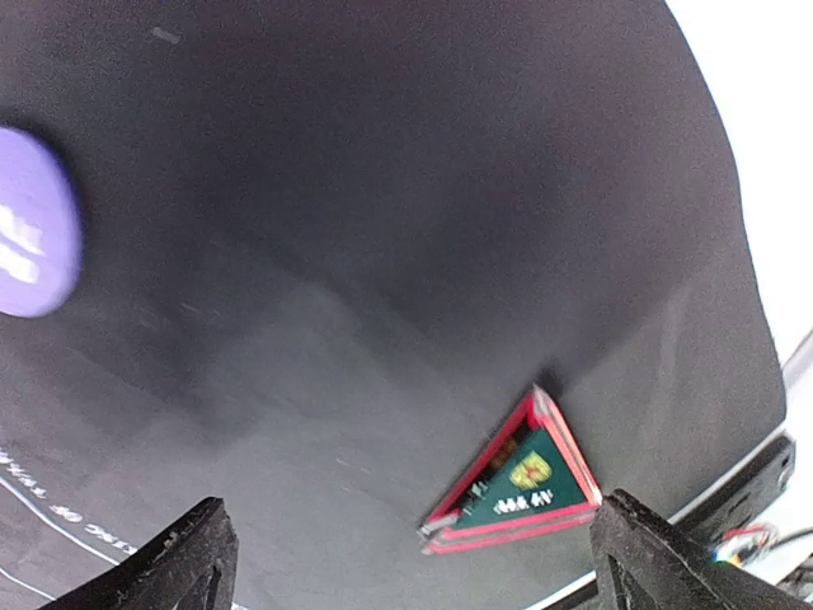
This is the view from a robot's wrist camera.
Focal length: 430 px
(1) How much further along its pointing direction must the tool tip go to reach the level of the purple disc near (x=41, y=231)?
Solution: 0.013 meters
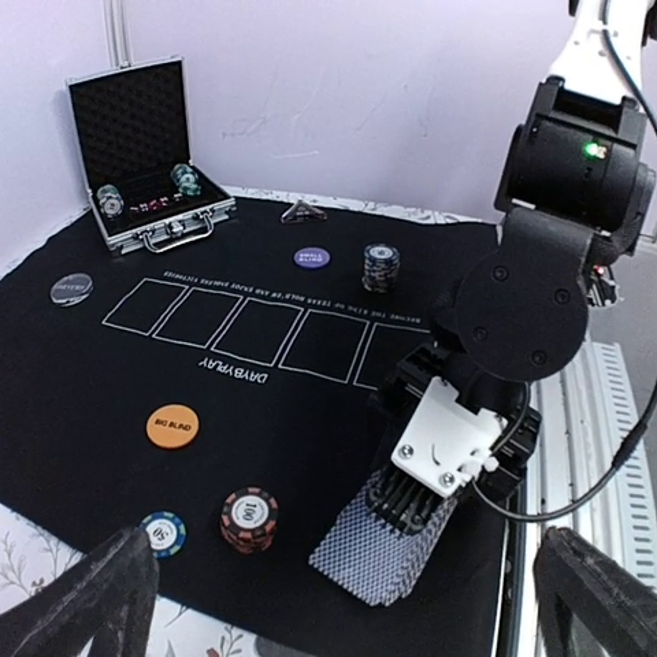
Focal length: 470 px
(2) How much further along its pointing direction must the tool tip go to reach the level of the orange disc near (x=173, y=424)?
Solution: 0.255 meters
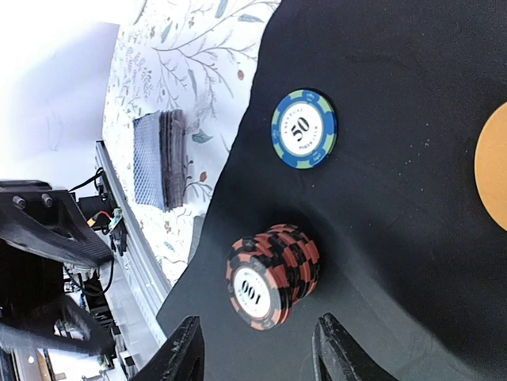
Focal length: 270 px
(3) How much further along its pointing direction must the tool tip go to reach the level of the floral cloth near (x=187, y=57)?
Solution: 0.186 meters
